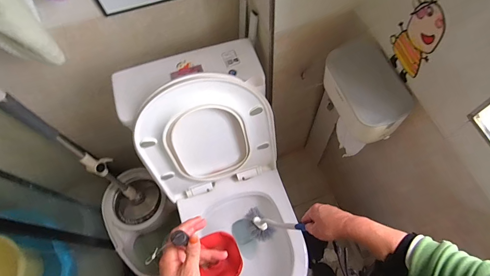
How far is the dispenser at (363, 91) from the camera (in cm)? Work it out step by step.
Edge pixels: (336, 48), (394, 131)
Physical size ≈ 23.3 cm
Size in the image = sqrt((394 - 336)^2 + (131 - 48)^2) = 101 px
Focal length ≈ 290 px
Depth = focal length * physical size / size in the image = 290 * 23.3 / 101 = 66.9 cm
